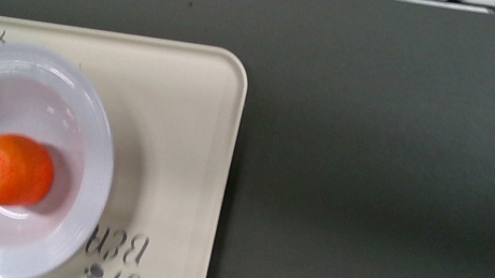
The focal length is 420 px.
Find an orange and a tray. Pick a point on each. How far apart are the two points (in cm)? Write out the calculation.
Orange: at (11, 171), depth: about 35.8 cm
Tray: at (173, 96), depth: about 39.1 cm
Offset across the image: about 15.5 cm
Depth offset = 39.1 - 35.8 = 3.3 cm
Total distance = sqrt(offset across the image^2 + depth offset^2) = sqrt(15.5^2 + 3.3^2) = 15.8 cm
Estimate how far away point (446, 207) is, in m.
0.340
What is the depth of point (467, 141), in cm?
33.9
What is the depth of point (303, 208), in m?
0.363
